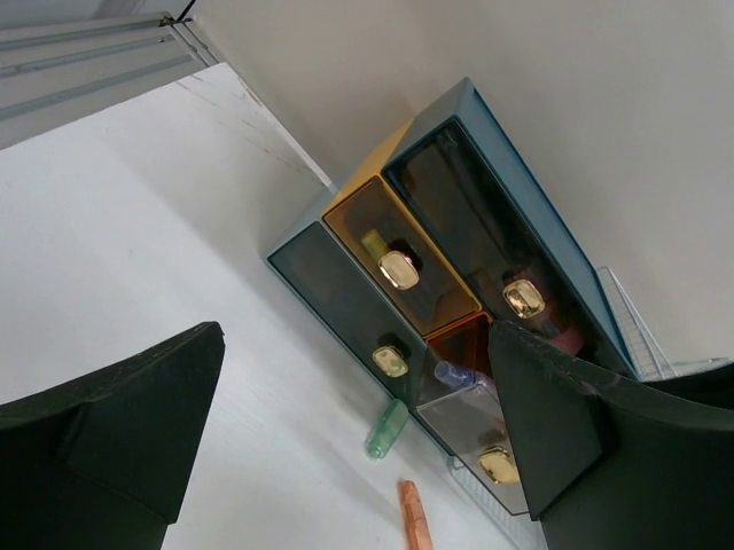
<question>Whether the orange pen is to the gripper's right. Write 1 for yes and 0 for no.</question>
<answer>1</answer>
<question>Checking: how far is the orange pen from my camera right now? I need it in millimeters. Number only.</question>
<answer>427</answer>
